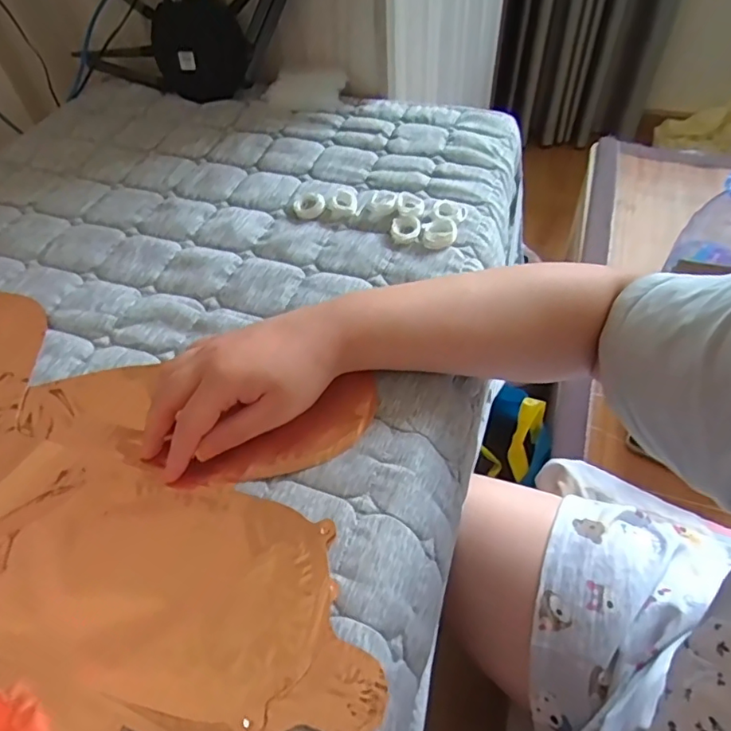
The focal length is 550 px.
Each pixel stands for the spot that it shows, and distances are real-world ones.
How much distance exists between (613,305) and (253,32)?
0.50 meters

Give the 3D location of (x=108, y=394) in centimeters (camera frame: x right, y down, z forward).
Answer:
(-19.6, 2.2, 42.0)

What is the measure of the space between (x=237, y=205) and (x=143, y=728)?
0.44 meters

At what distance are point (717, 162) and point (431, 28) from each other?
0.76 metres

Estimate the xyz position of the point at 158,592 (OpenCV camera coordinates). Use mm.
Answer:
(-125, 137, 332)

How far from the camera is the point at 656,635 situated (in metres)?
0.47

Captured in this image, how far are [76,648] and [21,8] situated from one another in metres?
0.79

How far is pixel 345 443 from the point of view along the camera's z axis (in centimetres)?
39.1

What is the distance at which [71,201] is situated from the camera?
56.2 cm

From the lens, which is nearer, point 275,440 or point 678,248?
point 275,440

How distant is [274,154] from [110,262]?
0.703ft

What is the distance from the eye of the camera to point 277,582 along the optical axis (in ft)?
1.08

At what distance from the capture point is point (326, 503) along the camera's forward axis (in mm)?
359

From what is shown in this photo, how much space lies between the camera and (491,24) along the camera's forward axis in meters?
1.11

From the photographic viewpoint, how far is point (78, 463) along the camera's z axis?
0.39 meters

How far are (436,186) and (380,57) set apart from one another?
20.4 cm

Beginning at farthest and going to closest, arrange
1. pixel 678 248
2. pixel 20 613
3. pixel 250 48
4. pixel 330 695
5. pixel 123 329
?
pixel 678 248, pixel 250 48, pixel 123 329, pixel 20 613, pixel 330 695

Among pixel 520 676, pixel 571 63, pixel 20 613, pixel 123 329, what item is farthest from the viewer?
pixel 571 63

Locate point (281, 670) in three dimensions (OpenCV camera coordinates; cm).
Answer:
(-4.6, 16.7, 30.1)

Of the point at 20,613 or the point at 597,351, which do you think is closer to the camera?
the point at 20,613

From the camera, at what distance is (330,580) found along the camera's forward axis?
1.079 ft

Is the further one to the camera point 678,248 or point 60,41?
point 678,248

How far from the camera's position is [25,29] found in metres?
0.72
